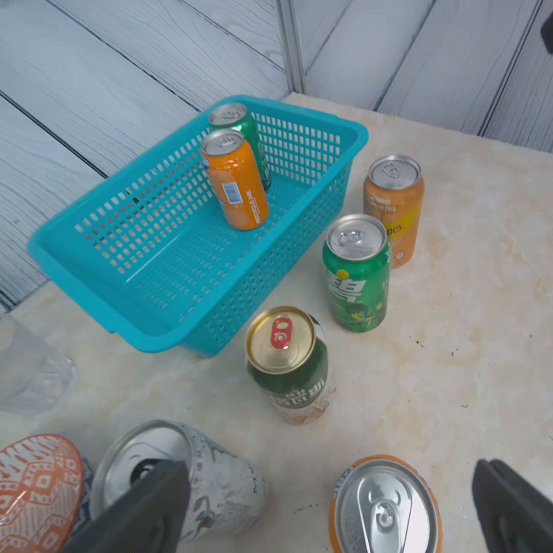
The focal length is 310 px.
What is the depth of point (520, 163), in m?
0.472
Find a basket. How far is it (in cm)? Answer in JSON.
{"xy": [142, 250], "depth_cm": 43.1}
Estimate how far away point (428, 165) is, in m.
0.494
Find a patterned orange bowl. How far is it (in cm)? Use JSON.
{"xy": [13, 511], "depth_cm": 26.7}
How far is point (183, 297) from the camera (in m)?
0.398
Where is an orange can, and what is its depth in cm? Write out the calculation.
Pixel: (228, 160)
Edges: (212, 187), (258, 170)
Span in the image = √((258 - 212)² + (187 - 170)²) = 49 px
Actual span ≈ 6.2 cm
Depth = focal length · actual span / span in the image = 310 · 6.2 / 49 = 39.2 cm
